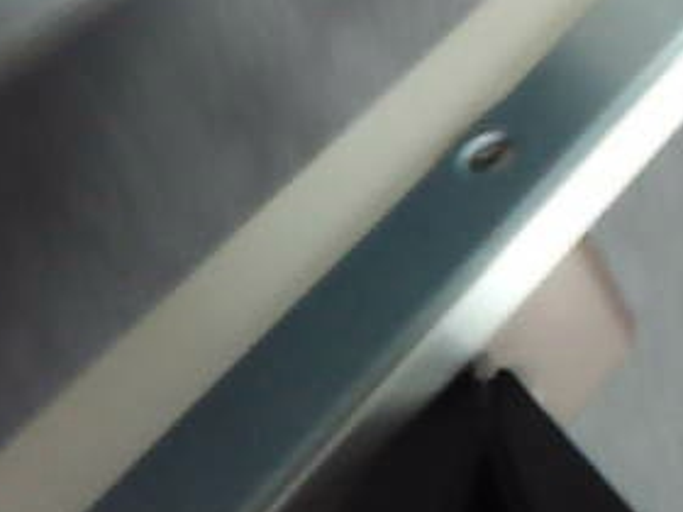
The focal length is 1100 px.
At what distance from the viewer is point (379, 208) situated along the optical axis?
14.1 cm

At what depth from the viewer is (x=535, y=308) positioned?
13.3 cm

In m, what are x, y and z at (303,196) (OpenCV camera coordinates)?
(-0.005, -0.008, 0.150)

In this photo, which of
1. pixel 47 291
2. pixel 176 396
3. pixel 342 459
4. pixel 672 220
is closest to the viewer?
pixel 342 459

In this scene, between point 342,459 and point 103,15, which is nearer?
point 342,459

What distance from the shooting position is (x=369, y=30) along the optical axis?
0.957ft

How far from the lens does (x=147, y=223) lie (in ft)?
0.897

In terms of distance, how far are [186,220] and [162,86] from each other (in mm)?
35

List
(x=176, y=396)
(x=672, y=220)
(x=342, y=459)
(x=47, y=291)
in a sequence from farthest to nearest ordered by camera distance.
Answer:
(x=672, y=220)
(x=47, y=291)
(x=176, y=396)
(x=342, y=459)

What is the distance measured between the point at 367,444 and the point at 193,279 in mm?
45

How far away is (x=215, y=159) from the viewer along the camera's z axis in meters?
0.279

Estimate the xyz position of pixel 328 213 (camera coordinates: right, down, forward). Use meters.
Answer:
(-0.002, -0.006, 0.145)

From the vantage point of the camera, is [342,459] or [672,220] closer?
[342,459]

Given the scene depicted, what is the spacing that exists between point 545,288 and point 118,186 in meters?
0.163

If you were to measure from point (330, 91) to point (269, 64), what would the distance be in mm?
17

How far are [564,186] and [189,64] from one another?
18.3 centimetres

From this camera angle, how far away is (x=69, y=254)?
27.0cm

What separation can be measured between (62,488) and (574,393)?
0.060 metres

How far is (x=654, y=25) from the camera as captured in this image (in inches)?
5.01

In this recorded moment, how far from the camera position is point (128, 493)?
0.385ft

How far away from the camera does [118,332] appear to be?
0.267 metres

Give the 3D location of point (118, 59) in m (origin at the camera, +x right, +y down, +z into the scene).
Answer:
(-0.055, -0.049, 0.282)

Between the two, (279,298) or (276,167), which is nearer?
(279,298)
